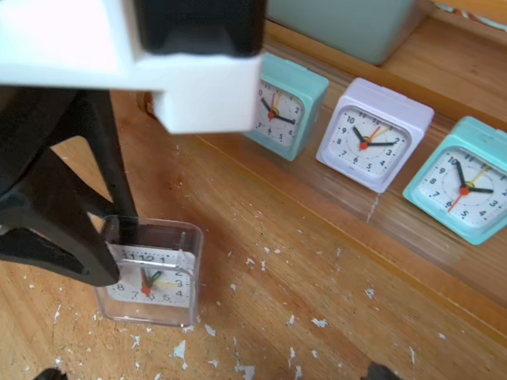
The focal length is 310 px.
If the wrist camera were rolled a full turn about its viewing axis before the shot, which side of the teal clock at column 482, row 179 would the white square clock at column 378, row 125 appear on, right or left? Left.
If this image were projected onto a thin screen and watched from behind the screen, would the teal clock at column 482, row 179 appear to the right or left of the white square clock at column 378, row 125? Left.
